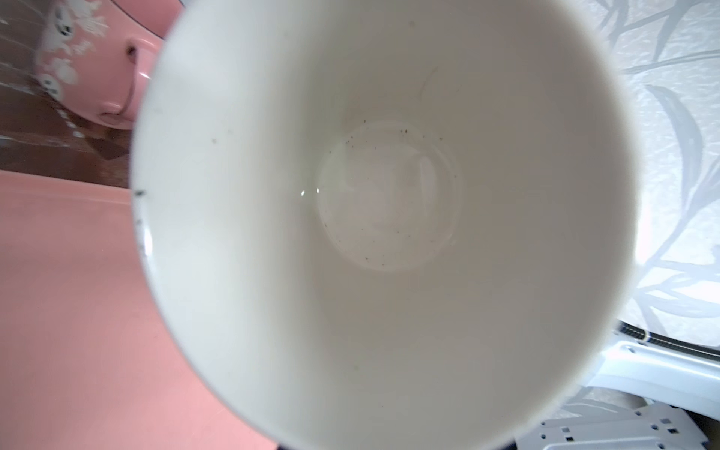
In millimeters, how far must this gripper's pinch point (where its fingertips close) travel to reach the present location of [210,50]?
98

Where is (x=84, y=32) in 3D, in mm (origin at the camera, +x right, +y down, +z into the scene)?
(-210, -137, 193)

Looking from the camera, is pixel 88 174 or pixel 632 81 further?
pixel 632 81

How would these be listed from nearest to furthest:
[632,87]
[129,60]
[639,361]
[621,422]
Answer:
[129,60]
[639,361]
[621,422]
[632,87]

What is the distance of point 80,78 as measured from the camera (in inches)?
8.39

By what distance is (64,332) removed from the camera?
0.560 ft

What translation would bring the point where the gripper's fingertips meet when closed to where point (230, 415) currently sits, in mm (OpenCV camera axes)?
(-113, 108, 131)

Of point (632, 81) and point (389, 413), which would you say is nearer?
point (389, 413)

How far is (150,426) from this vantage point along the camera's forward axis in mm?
183

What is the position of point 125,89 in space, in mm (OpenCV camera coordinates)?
(-208, -112, 225)

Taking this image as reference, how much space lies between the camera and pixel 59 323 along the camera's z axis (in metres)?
0.17

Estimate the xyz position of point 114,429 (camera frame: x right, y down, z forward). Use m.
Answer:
(-0.164, 0.129, 0.169)

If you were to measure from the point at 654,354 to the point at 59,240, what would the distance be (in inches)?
21.12

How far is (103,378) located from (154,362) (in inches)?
1.16

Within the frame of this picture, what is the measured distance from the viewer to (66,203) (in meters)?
0.20

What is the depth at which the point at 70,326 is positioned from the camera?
17.4 centimetres

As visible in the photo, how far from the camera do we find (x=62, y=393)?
15.9 centimetres

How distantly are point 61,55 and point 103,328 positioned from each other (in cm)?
20.6

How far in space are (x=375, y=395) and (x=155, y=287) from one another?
5.4 cm

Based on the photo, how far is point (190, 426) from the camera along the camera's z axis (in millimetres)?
201

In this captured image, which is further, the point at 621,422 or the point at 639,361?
the point at 621,422

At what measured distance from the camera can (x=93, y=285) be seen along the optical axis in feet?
0.63

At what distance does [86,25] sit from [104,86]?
43 millimetres

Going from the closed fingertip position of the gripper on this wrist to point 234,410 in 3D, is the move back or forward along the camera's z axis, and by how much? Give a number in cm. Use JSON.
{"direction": "back", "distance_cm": 4.4}

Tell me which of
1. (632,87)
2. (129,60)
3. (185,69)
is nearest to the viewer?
(185,69)

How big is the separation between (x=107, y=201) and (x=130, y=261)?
0.06 meters

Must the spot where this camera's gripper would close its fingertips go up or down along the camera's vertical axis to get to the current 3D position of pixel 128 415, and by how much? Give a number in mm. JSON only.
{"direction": "down", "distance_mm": 75}
